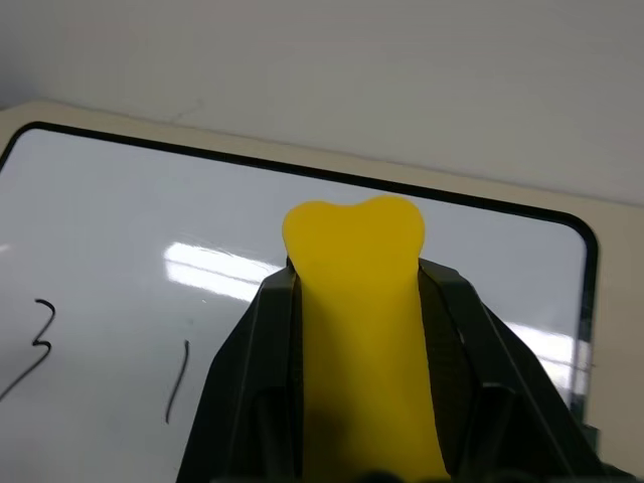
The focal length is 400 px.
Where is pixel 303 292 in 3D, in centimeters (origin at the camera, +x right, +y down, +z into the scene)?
(-0.3, 1.2, 9.0)

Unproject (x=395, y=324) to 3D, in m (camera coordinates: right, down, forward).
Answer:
(0.018, 0.019, 0.088)

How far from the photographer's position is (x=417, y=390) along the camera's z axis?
0.083m

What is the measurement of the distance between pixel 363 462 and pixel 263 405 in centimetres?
3.2

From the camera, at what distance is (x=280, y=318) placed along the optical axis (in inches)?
2.81

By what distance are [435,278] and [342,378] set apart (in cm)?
2.9

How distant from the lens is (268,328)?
69 mm

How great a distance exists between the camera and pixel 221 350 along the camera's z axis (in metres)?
0.069

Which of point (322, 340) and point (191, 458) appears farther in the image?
point (322, 340)

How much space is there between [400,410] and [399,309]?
2.1 cm

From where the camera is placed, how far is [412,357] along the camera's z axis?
8.6cm

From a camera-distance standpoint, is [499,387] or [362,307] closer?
[499,387]

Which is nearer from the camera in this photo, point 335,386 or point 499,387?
point 499,387

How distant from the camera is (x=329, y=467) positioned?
0.079m

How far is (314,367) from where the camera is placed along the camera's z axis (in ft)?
0.278

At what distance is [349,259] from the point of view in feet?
0.308

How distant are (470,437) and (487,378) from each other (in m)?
0.012

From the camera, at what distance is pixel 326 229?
0.098 metres

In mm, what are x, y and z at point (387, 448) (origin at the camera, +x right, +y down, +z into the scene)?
(14, 41, 79)

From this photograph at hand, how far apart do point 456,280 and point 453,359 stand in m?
0.021
